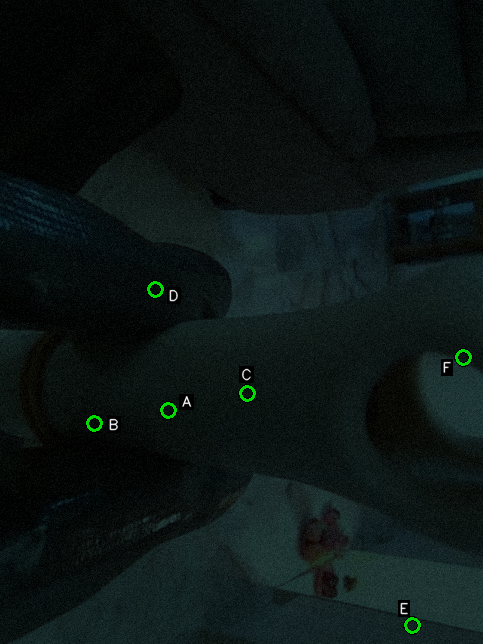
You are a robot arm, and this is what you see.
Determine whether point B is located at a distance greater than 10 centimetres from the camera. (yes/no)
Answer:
No.
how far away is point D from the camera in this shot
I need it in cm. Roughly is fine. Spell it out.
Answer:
Seven centimetres.
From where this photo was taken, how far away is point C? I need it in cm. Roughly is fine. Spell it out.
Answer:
Six centimetres.
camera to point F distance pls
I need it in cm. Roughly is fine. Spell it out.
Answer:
Seven centimetres.
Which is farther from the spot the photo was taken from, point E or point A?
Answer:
Point E.
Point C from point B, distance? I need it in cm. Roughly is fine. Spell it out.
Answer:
Three centimetres.
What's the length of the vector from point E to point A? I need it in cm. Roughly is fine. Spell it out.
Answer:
One hundred fifty-seven centimetres.
